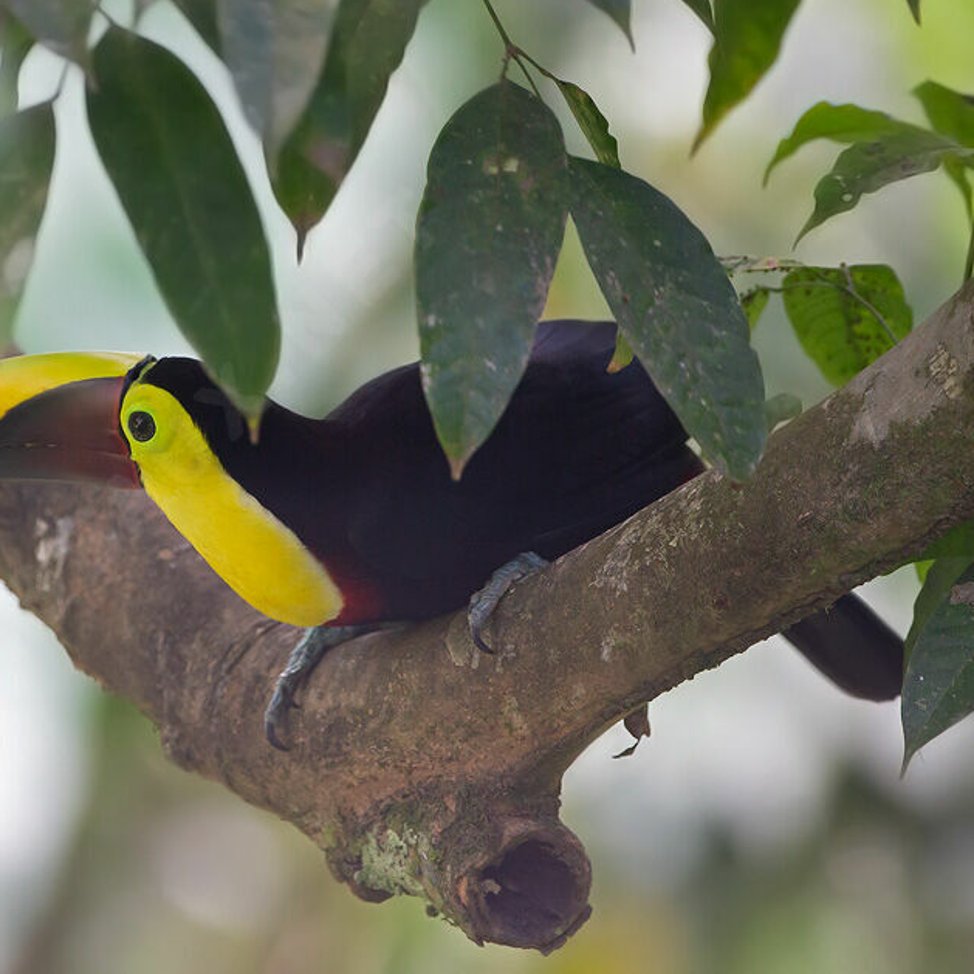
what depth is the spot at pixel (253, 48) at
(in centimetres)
From the viewpoint of this photo, the spot at pixel (253, 48) is 81.2 centimetres away.

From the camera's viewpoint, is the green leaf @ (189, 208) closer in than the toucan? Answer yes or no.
Yes

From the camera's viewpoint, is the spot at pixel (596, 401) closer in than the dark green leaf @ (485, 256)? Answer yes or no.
No

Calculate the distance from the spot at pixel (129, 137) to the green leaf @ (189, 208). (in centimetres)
The 3D distance between the spot at pixel (129, 137) and the green leaf @ (189, 208) comes to 4.0 centimetres.

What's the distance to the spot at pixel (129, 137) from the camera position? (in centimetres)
Along the camera's viewing axis, the spot at pixel (129, 137) is 88.5 centimetres out.

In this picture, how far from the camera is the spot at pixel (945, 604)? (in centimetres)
Along the camera's viewing axis, the spot at pixel (945, 604) is 99.2 centimetres out.

